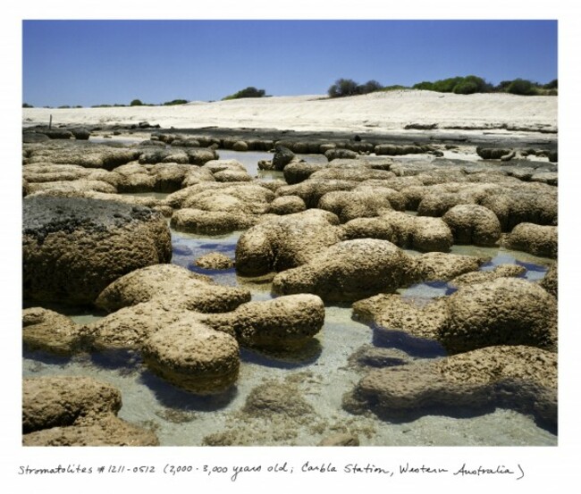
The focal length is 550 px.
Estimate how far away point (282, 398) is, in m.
2.736
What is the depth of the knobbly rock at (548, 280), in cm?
381.6
